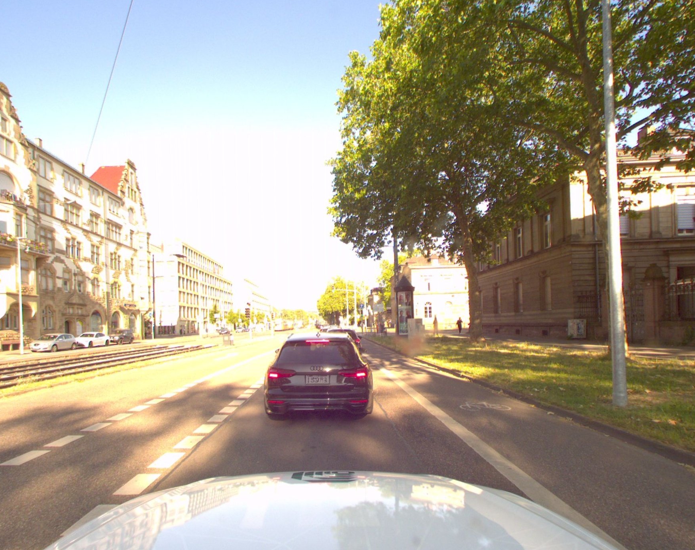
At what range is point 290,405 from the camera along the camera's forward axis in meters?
5.75

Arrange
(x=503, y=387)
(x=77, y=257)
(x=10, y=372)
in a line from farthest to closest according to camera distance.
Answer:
(x=77, y=257), (x=10, y=372), (x=503, y=387)

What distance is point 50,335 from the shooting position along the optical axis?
2948 cm

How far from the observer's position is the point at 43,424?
219 inches

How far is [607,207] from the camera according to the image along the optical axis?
673 cm

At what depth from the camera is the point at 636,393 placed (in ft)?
23.2

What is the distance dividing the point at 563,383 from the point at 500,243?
25778 millimetres

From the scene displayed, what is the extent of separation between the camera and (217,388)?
30.0 ft

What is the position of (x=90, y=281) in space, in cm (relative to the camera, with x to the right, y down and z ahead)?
(-2906, 69, 4160)

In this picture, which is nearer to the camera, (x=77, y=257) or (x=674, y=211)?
(x=674, y=211)

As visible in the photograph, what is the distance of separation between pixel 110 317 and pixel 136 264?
10035 millimetres

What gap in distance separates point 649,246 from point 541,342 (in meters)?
8.29

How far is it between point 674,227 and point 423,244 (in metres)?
13.6

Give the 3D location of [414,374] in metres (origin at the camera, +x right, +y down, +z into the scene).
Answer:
(2.03, 3.06, 11.84)

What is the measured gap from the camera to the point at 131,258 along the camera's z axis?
51.4 meters

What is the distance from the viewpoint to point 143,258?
53435 millimetres

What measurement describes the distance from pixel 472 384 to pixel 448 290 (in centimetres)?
5800

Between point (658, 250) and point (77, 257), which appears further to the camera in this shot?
point (77, 257)

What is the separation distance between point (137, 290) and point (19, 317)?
25.4 meters

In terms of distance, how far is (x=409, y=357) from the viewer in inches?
713

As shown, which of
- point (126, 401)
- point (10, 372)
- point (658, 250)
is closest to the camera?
point (126, 401)

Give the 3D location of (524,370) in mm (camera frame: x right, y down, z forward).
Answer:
(4661, 2554, 10461)

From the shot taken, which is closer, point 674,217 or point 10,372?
point 10,372
